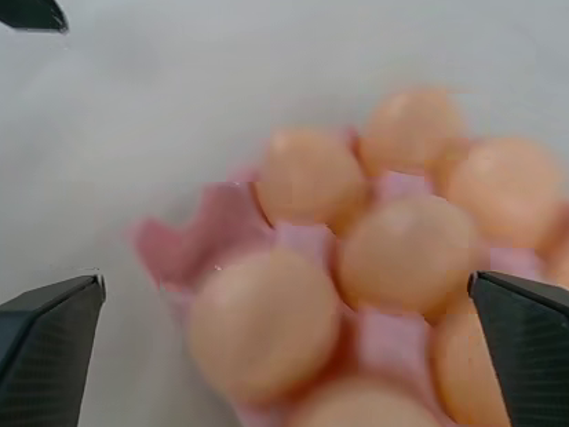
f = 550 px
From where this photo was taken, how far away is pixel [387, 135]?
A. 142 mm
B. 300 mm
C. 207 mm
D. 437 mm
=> C
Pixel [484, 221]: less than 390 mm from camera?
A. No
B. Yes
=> B
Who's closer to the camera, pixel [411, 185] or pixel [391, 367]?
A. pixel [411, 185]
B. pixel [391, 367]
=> B
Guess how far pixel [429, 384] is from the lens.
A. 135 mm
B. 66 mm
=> A
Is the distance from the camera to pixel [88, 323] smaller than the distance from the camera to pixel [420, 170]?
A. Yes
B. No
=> A
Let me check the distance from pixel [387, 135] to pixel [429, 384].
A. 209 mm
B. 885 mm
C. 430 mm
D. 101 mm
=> D
